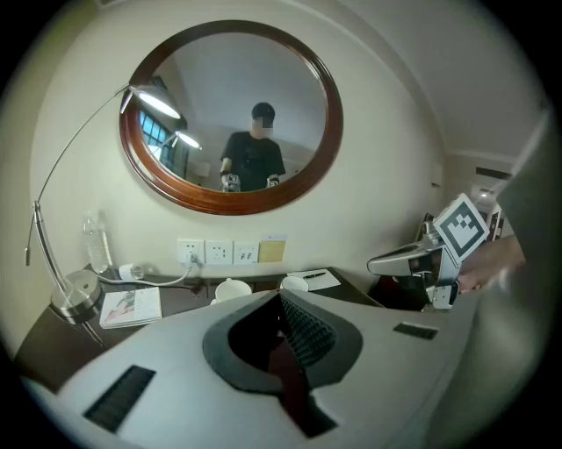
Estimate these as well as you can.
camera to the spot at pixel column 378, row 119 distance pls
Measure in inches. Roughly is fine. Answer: Roughly 20 in.
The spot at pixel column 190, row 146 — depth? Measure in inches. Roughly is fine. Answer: The depth is 12 in.
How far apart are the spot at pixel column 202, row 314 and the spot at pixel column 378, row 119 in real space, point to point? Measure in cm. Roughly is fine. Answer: About 98 cm.
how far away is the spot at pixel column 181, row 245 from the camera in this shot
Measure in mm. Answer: The camera is 376 mm from the spot at pixel column 181, row 245.
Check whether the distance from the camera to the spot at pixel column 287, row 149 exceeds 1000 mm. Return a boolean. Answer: False
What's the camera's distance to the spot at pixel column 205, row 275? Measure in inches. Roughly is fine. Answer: Estimated at 17 in.
